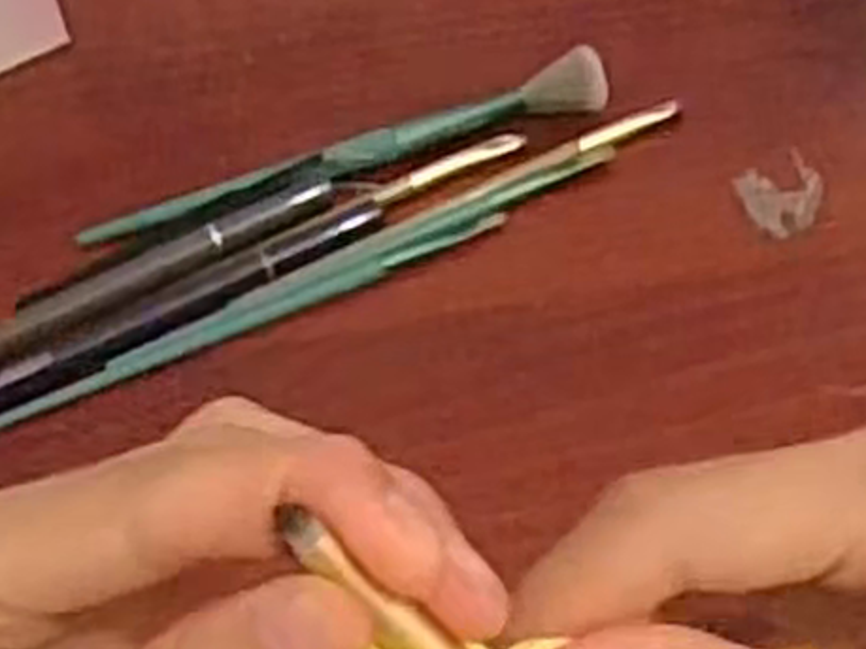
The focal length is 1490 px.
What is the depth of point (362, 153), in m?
0.426
